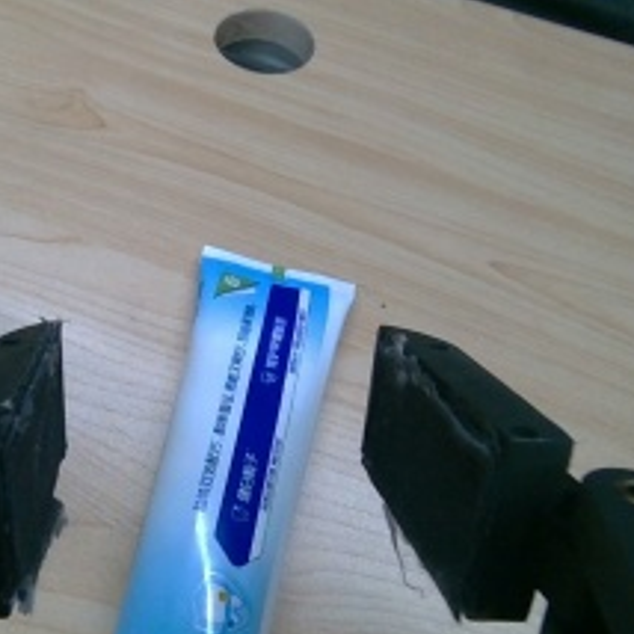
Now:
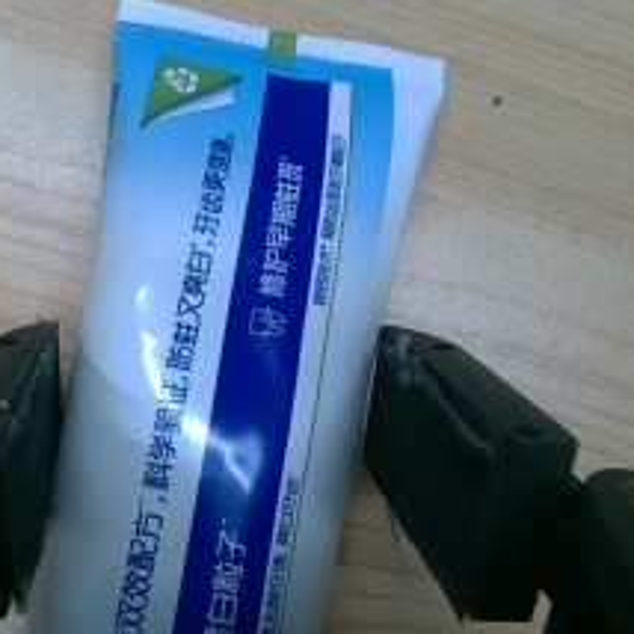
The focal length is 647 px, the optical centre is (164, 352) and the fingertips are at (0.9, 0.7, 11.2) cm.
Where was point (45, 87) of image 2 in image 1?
[164, 283]
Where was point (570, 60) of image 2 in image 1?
[418, 290]
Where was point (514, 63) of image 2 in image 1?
[390, 290]
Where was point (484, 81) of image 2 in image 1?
[376, 296]
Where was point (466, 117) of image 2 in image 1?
[367, 311]
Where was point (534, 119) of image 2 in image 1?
[401, 315]
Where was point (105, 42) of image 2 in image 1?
[194, 267]
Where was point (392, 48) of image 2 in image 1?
[330, 278]
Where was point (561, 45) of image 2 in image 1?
[414, 284]
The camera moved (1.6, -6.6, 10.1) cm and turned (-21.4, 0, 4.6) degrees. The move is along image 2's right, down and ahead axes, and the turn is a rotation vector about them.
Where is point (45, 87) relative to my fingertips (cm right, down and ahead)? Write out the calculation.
In image 1: (164, 283)
Lens distortion: small
Corrected for the turn = (164, 283) rotated by (21.4, 0, -4.6) degrees = (147, 16)
Disparity in x = 147 − 45 = 102 px
Pixels from centre = 147 − 164 = -17 px
Depth = (focal length × move right − pixels from centre × move ahead) / disparity = (647 × 1.6 − (-17) × 10.1) / 102 = (1035.2 − (-171.7)) / 102 = 1206.9 / 102 = 11.8 cm
Right of the camera = (x − centre x) × depth / focal length = (45 − 164) × 11.8 / 647 = -2.2 cm
Down from the camera = (y − centre y) × depth / focal length = (87 − 352) × 11.8 / 647 = -4.8 cm
From the fingertips = (right, down, depth) − fingertips = (-2.2, -4.8, 11.8) − (0.9, 0.7, 11.2) = (-3.1, -5.5, 0.6) cm
If I closed now, would that point be between the fingertips? no
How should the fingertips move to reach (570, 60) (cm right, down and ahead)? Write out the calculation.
In image 1: (418, 290)
Lens distortion: small
Corrected for the turn = (418, 290) rotated by (21.4, 0, -4.6) degrees = (432, 0)
Disparity in x = 432 − 570 = -138 px
Pixels from centre = 432 − 164 = 268 px
Depth = (focal length × move right − pixels from centre × move ahead) / disparity = (647 × 1.6 − 268 × 10.1) / (-138) = (1035.2 − 2706.8) / (-138) = -1671.6 / (-138) = 12.1 cm
Right of the camera = (x − centre x) × depth / focal length = (570 − 164) × 12.1 / 647 = 7.6 cm
Down from the camera = (y − centre y) × depth / focal length = (60 − 352) × 12.1 / 647 = -5.5 cm
From the fingertips = (right, down, depth) − fingertips = (7.6, -5.5, 12.1) − (0.9, 0.7, 11.2) = (6.7, -6.2, 0.9) cm
If I closed now, would that point be between the fingertips? no
